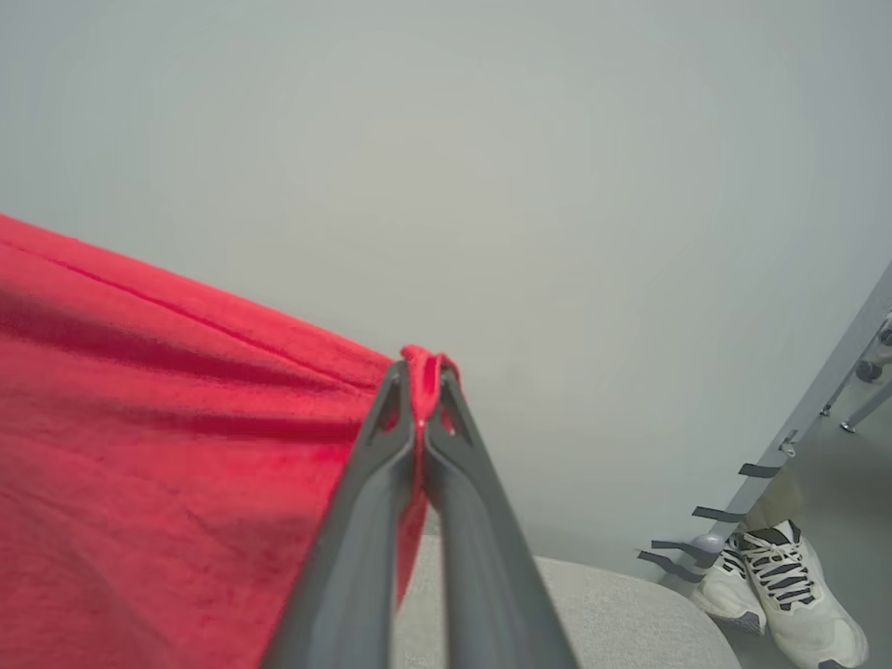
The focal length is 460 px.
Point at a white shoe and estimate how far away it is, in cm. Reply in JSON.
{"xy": [819, 637], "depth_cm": 62.3}
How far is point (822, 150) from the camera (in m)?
0.363
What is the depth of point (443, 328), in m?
0.537
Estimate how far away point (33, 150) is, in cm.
53.6
